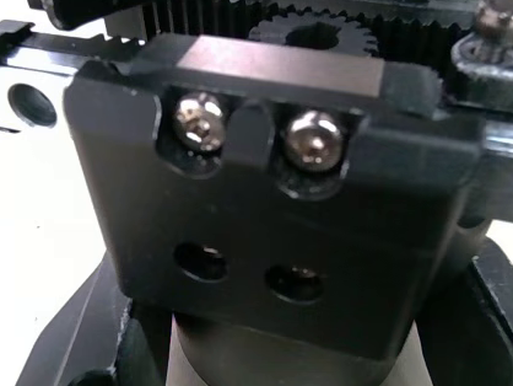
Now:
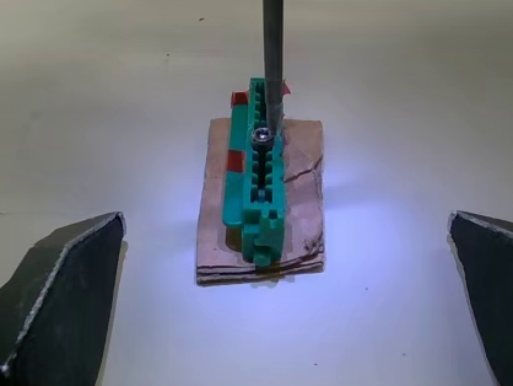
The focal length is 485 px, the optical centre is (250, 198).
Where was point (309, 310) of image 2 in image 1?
out of view
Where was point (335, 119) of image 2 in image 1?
out of view
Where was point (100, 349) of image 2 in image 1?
on the gripper
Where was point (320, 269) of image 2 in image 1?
out of view
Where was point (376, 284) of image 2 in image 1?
out of view
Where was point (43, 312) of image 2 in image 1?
on the gripper
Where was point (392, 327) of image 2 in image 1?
out of view
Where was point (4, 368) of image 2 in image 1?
on the gripper
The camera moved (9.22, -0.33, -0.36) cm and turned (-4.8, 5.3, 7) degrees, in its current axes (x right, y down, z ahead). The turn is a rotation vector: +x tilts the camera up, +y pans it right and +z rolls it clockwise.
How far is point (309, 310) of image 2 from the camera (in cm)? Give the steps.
Same point in image 1: out of view, so can't triangulate
Estimated depth ≈ 9.7 cm
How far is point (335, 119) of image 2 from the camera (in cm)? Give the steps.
Same point in image 1: out of view, so can't triangulate
Estimated depth ≈ 13.4 cm
